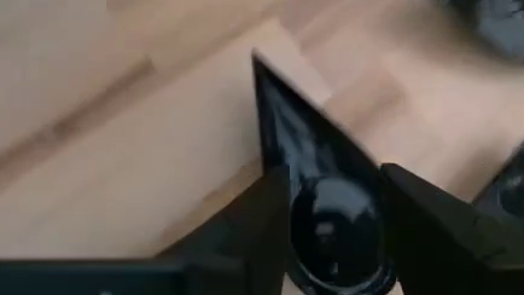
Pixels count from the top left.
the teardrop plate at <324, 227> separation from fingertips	0.7 inches.
